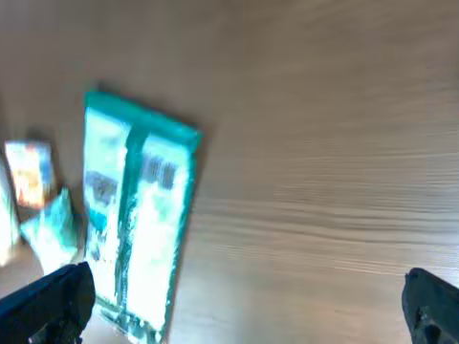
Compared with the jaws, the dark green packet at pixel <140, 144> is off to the left.
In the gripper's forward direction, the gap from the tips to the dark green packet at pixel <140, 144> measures 20.4 cm.
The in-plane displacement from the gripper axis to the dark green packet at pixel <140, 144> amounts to 9.6 cm left and 2.8 cm down.
